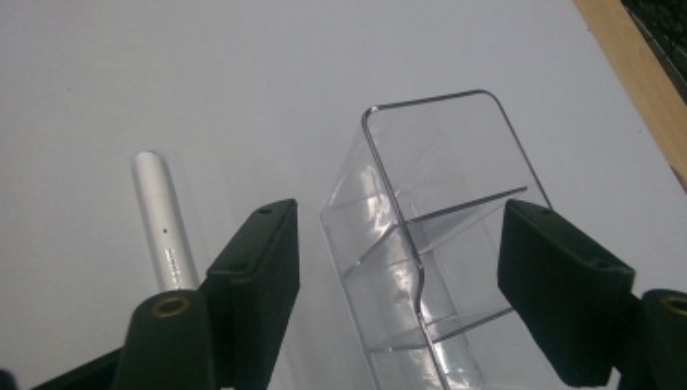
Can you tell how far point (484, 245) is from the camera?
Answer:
9.9 inches
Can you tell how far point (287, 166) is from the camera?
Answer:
9.5 inches
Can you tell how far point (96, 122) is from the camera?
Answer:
8.9 inches
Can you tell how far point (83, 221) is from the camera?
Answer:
8.0 inches
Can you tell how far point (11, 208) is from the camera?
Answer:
7.8 inches
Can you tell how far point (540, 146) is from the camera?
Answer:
11.6 inches
